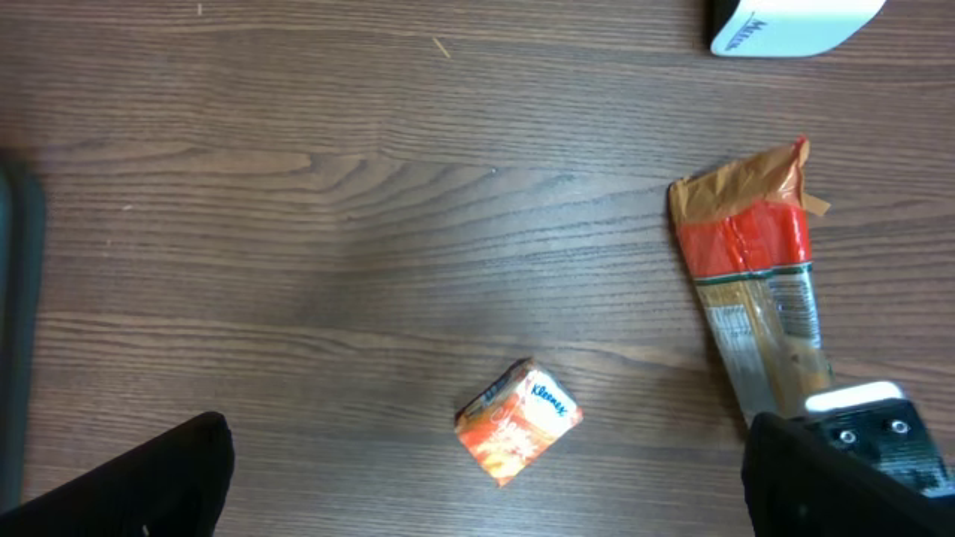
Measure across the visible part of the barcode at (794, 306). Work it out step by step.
True span: about 3.8 cm
Endpoints: (789, 275), (799, 337)
Apparent span = sqrt((799 - 789)^2 + (337 - 275)^2) = 63 px
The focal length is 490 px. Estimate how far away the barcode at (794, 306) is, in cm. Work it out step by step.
Distance from the camera = focal length * true span / apparent span = 490 * 3.8 / 63 = 29.6 cm
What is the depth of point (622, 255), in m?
0.350
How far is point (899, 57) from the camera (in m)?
0.349
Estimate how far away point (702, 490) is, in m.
0.356
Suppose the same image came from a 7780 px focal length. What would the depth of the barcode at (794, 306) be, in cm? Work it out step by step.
Distance from the camera = focal length * true span / apparent span = 7780 * 3.8 / 63 = 469.3 cm
